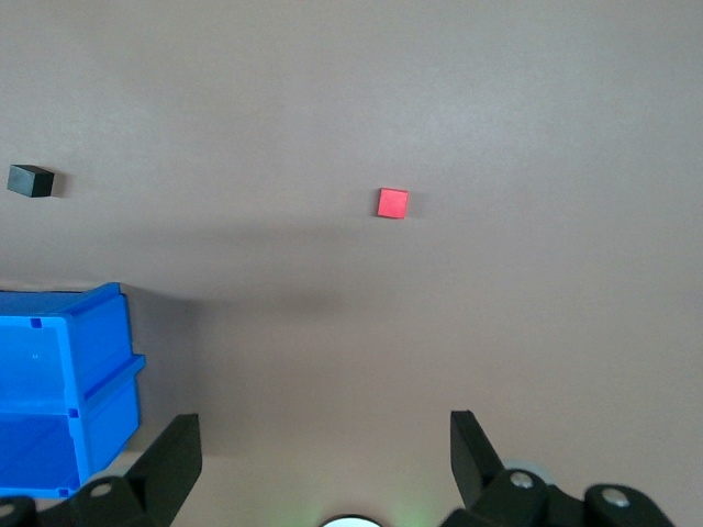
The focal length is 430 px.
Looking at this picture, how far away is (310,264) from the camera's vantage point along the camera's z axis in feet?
2.00

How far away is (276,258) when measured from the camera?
61.1 centimetres

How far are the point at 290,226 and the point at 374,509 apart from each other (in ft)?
1.61

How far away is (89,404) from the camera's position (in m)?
0.53

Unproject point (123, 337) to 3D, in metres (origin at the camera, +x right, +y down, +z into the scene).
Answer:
(-0.345, 0.108, 0.632)

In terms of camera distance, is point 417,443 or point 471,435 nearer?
point 471,435

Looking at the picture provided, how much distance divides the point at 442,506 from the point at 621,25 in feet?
2.40

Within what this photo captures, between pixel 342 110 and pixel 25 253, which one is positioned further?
pixel 25 253

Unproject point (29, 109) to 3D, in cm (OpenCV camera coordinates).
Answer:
(-45.0, -21.6, 58.3)

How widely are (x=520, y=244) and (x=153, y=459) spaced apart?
1.803ft

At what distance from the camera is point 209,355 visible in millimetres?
656

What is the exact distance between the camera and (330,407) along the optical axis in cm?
66.3

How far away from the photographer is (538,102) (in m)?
0.54

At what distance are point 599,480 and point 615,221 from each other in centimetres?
40.9

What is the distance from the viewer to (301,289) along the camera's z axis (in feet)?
2.03

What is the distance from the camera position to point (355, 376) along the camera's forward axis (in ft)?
2.12

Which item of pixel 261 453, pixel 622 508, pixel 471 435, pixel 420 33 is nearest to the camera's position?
pixel 622 508

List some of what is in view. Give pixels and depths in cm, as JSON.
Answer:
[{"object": "red cube", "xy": [392, 203], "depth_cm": 55.2}]
